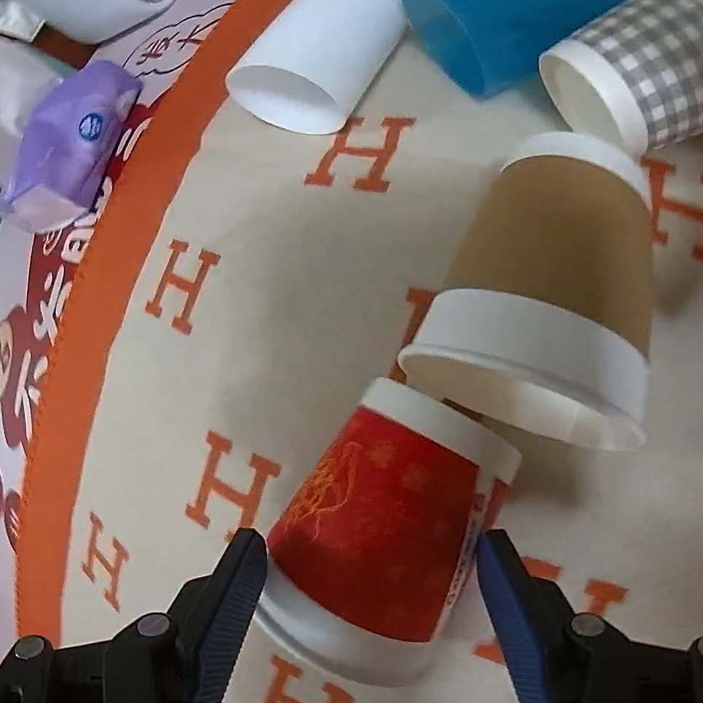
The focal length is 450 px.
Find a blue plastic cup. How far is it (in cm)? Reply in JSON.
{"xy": [488, 43], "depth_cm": 12.8}
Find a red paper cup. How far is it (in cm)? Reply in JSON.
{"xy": [370, 549], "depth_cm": 11.5}
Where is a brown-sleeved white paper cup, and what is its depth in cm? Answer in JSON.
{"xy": [533, 334], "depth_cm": 9.8}
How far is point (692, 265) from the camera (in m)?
0.14
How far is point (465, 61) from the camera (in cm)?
16.1
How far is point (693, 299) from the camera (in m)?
0.14
